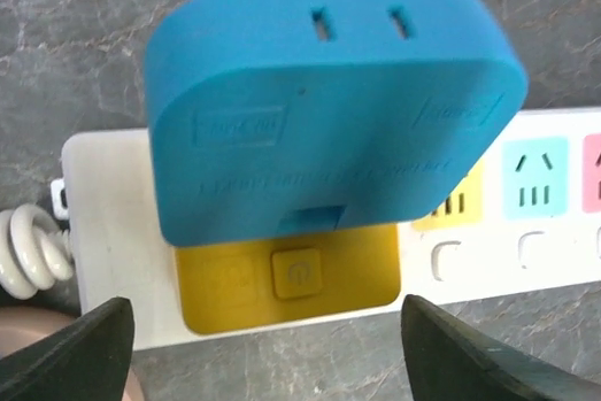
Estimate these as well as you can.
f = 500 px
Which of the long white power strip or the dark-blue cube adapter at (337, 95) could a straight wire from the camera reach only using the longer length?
the long white power strip
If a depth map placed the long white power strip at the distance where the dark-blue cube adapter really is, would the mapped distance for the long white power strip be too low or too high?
too low
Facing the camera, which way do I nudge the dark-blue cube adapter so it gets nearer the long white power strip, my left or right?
left
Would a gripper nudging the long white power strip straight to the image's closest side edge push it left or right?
right
